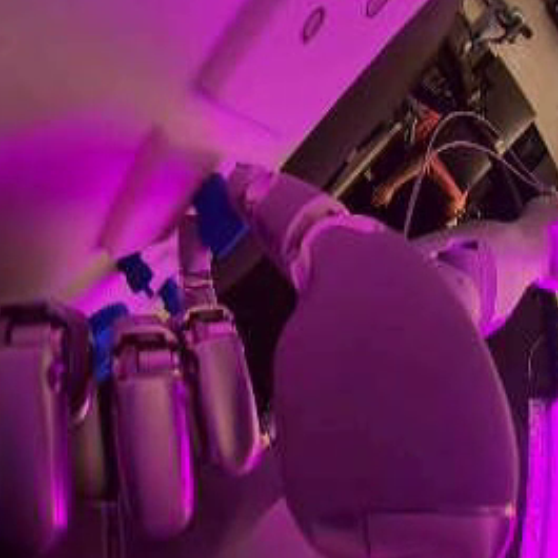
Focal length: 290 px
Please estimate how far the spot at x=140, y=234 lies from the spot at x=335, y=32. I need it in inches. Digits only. 4.7
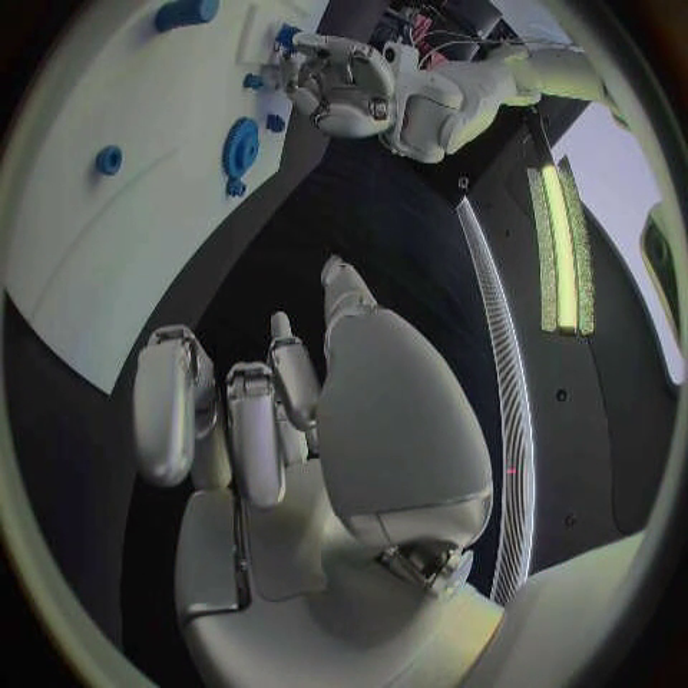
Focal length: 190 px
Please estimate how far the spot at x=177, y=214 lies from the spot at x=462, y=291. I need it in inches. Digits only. 59.6
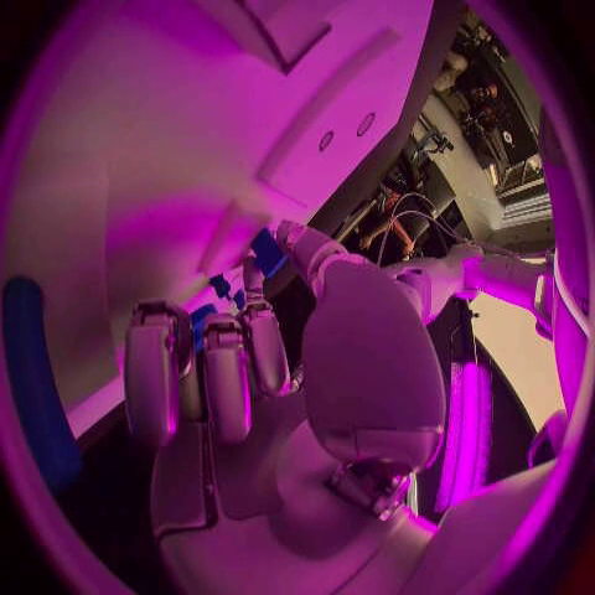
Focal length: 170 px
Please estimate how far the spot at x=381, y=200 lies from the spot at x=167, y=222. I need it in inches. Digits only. 56.5
